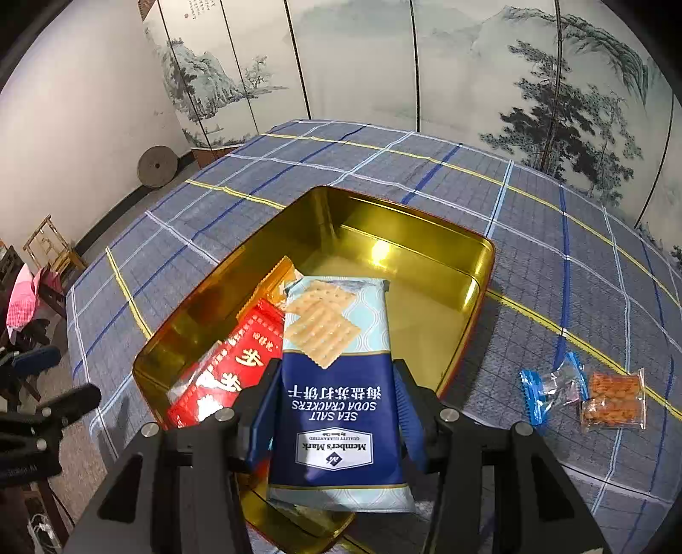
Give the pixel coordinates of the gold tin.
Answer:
(478, 273)

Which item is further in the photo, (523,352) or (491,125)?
(491,125)

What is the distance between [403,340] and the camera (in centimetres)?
18.7

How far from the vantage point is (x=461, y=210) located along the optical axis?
0.271m

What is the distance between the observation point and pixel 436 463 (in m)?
0.061

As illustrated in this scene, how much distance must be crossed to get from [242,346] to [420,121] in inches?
40.53

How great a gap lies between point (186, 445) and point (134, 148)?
303.7cm

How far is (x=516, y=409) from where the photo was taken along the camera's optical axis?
13.8cm

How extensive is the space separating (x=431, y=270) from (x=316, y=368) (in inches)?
6.03

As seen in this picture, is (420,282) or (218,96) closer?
(420,282)

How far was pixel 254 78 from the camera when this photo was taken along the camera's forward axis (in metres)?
0.962

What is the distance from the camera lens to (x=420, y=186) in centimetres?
30.9

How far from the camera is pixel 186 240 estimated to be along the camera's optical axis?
12.09 inches

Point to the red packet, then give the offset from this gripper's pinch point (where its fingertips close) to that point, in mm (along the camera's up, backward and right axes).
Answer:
[230,375], offset (-11, -10, -63)

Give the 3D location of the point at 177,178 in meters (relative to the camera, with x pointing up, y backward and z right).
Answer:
(1.217, -2.185, -1.653)

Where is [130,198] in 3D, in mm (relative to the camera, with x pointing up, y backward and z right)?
(1025, -2015, -2186)

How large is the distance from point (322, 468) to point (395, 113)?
1.102 meters

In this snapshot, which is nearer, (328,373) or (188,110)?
(328,373)

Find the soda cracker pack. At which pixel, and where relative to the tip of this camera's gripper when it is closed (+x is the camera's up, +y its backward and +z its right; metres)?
[337, 362], offset (0.007, 0.017, 0.000)

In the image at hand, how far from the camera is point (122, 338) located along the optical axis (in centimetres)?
22.1
